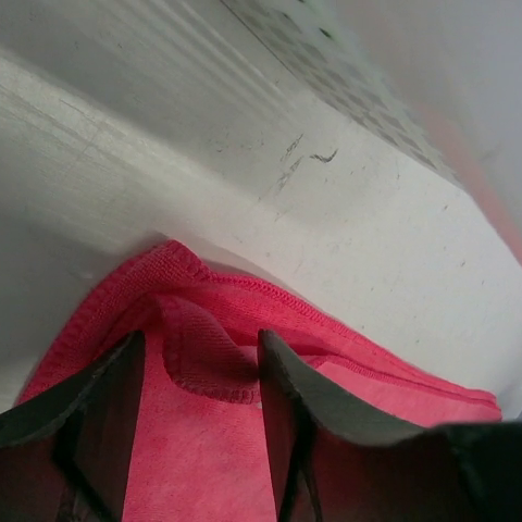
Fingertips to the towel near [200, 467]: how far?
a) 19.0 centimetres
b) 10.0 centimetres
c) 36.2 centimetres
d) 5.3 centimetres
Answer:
b
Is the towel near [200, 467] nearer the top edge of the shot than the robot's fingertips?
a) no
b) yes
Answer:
a
